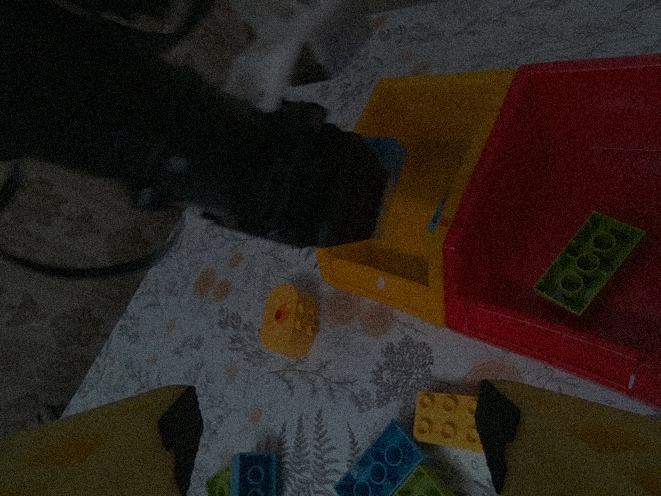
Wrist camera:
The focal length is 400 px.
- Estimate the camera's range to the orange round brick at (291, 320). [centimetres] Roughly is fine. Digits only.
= 35
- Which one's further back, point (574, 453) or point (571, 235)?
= point (571, 235)
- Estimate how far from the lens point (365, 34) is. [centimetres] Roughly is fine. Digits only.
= 22
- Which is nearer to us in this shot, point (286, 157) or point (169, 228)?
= point (286, 157)
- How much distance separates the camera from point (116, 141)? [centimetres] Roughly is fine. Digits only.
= 14
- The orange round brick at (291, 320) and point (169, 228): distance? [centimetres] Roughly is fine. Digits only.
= 41
